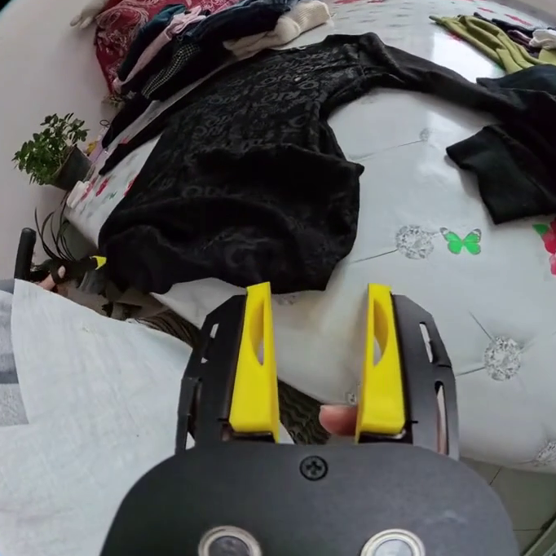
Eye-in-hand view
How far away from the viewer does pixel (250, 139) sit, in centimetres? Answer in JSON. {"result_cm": 28.8}
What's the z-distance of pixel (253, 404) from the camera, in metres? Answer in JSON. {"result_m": 0.064}
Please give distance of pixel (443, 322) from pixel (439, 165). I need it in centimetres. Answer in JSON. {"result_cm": 14.9}
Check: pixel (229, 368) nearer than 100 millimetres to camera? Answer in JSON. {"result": true}
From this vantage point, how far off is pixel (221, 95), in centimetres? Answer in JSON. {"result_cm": 40.2}
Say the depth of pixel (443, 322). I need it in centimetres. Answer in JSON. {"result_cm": 13.5}
